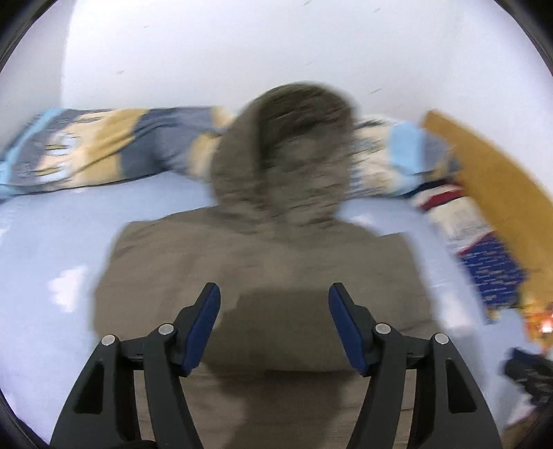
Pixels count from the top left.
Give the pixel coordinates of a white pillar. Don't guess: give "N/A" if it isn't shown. N/A
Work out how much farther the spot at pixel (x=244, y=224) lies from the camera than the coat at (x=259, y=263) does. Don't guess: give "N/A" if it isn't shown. 8.0 cm
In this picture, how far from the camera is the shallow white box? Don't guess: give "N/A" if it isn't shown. N/A
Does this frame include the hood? Yes
